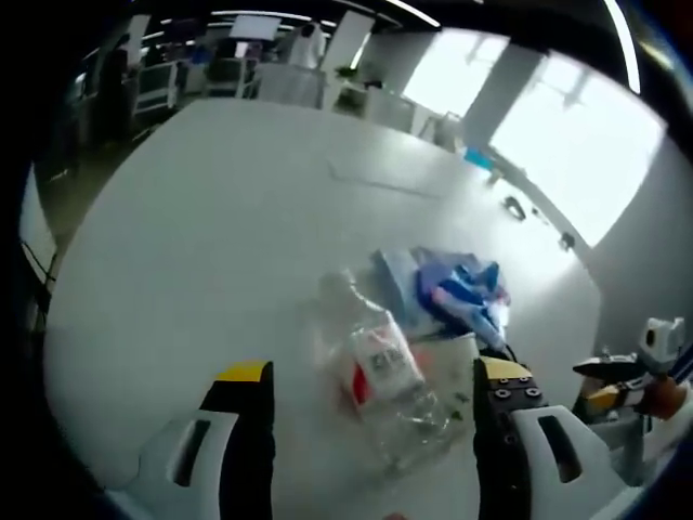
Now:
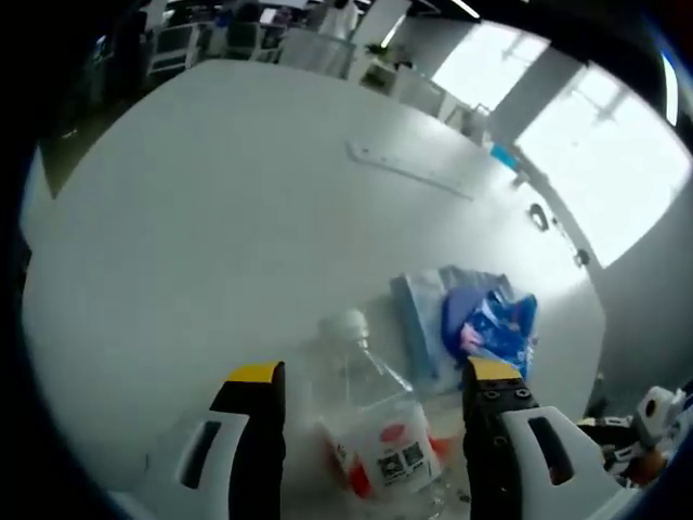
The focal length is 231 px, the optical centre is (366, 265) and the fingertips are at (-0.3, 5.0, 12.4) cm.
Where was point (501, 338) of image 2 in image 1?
[470, 296]
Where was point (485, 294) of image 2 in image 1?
[454, 267]
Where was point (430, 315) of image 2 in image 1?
[405, 282]
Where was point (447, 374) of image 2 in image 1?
[424, 324]
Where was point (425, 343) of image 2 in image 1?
[402, 301]
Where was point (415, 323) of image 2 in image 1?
[393, 286]
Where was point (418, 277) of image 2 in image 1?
[393, 256]
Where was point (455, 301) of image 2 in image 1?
[426, 272]
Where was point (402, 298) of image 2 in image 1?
[380, 268]
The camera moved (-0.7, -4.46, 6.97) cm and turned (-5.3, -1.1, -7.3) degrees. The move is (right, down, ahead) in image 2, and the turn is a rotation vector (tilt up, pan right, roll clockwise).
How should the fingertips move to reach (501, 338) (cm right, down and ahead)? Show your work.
In image 1: (470, 296)
Lens distortion: too large to triangulate
Estimated depth ~ 19.4 cm
Right of the camera ~ 13.5 cm
Down from the camera ~ 7.3 cm
Offset = (right, down, depth) - fingertips = (13.5, 7.3, 19.4) - (-0.3, 5.0, 12.4) = (13.8, 2.3, 7.0) cm
If I closed now, would that point be between the fingertips? no
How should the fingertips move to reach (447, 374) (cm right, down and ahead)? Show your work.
In image 1: (424, 324)
Lens distortion: too large to triangulate
Estimated depth ~ 17.8 cm
Right of the camera ~ 7.1 cm
Down from the camera ~ 9.5 cm
Offset = (right, down, depth) - fingertips = (7.1, 9.5, 17.8) - (-0.3, 5.0, 12.4) = (7.4, 4.5, 5.4) cm
If I closed now, would that point be between the fingertips? no
